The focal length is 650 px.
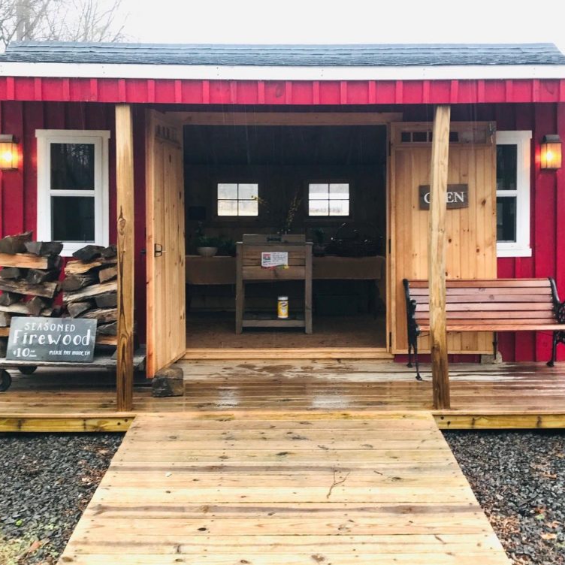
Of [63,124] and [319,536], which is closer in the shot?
[319,536]

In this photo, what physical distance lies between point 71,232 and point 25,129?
98 cm

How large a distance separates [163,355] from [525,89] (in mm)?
3375

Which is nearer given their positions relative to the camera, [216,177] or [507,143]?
[507,143]

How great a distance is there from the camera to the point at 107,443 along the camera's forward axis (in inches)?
180

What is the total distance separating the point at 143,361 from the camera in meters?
5.18

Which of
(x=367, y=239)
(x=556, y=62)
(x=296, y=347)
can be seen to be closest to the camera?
(x=556, y=62)

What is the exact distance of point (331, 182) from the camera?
1028 cm

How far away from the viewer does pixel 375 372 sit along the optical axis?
18.2 feet

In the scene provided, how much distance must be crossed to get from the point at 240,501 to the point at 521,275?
12.0 feet

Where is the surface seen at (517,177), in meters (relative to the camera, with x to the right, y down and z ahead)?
(2.09, -0.93, 5.78)

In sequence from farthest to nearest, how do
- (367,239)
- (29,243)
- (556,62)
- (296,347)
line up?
1. (367,239)
2. (296,347)
3. (29,243)
4. (556,62)

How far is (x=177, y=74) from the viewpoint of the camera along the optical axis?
4.20 meters

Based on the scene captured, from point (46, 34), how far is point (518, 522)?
23.2 meters

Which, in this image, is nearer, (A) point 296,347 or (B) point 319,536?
(B) point 319,536

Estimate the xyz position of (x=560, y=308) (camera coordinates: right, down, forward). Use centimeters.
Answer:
(229, 21, 536)

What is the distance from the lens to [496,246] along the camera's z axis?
574cm

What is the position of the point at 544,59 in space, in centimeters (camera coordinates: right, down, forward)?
(178, -151, 441)

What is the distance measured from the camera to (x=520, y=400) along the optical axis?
4675 millimetres

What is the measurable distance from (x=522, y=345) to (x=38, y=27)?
21.2 metres

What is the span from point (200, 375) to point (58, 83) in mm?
2531

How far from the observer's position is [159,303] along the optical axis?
17.1 ft

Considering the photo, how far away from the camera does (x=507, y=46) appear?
7.29 metres
